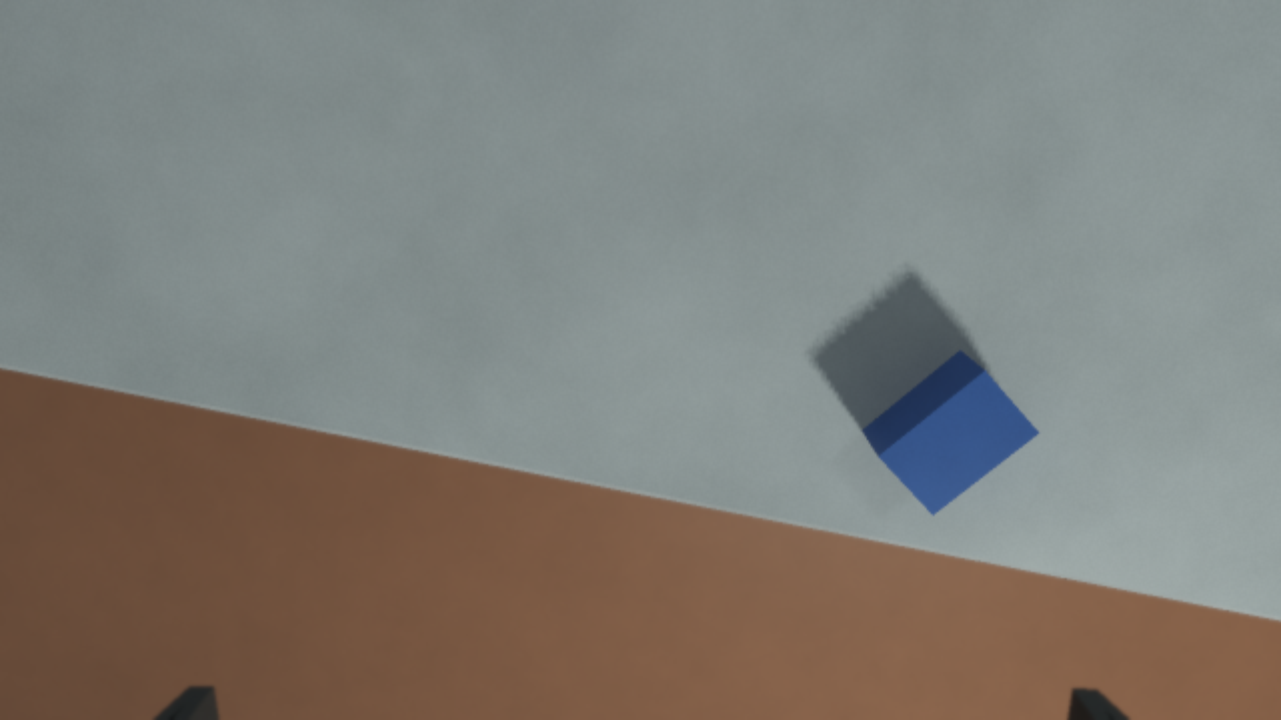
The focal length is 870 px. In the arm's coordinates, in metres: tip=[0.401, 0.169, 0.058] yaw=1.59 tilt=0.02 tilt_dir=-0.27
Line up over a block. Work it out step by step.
Block: pixel (949, 433)
Going straight down, the gripper lands at: (645, 410)
Gap right in the picture ≈ 0.069 m
Gap up in the picture ≈ 0.001 m
Picture right, in the arm's axes = (cos(yaw), sin(yaw)) = (cos(1.59), sin(1.59)) = (-0.019, 1.000)
Picture up, in the arm's axes = (-sin(yaw), cos(yaw)) = (-1.000, -0.019)
Move = gap right * picture right + gap up * picture up = 0.069 * (-0.019, 1.000) + 0.001 * (-1.000, -0.019) = (-0.002, 0.069) m
Target = tip + move = (0.401, 0.169) + (-0.002, 0.069) = (0.399, 0.238) m
Distance to move = sqrt((-0.002)^2 + 0.069^2) = 0.069 m
Lined up before moving (within 0.02 m)? 0.069 >= 0.02, so no
